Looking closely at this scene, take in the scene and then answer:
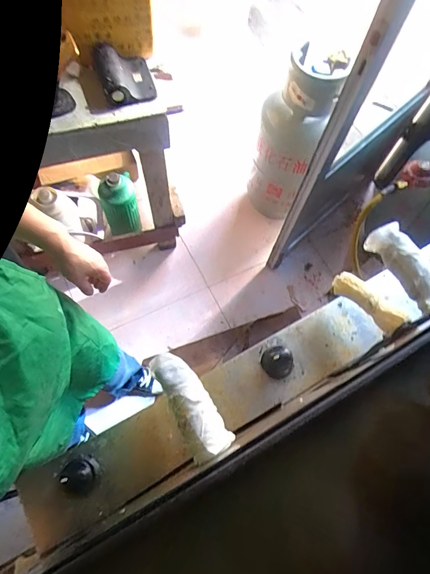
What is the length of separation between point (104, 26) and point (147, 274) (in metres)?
0.868

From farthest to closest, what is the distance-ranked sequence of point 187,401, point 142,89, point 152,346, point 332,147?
point 152,346, point 332,147, point 142,89, point 187,401

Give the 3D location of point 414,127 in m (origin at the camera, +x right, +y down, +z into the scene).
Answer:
(0.824, -0.656, 1.526)

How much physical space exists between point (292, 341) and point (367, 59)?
0.550 metres

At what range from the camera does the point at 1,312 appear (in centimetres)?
28.7

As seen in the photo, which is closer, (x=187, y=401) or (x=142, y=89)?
(x=187, y=401)

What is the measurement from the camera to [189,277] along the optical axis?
5.165 feet

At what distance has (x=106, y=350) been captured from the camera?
80.3 centimetres

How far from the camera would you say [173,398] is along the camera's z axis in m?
0.391

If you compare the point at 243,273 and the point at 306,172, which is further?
the point at 243,273

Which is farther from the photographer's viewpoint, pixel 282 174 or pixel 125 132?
pixel 282 174

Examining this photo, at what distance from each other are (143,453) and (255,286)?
3.579 feet

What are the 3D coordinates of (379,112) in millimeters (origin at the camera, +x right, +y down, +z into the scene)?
(995, -1053, 2230)

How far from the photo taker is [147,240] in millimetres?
1467

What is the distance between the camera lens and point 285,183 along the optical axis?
1423 mm

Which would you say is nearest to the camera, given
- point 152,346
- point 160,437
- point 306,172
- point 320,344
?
point 160,437

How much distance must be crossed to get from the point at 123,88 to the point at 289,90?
56.8cm

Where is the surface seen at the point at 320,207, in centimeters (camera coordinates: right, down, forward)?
(46.6, -34.9, 163.2)

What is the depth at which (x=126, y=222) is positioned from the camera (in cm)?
141.9

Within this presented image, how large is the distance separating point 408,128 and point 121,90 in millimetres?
1263

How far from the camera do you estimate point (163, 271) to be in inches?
61.72

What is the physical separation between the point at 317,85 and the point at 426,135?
28.76 inches

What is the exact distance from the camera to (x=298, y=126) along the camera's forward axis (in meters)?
1.203
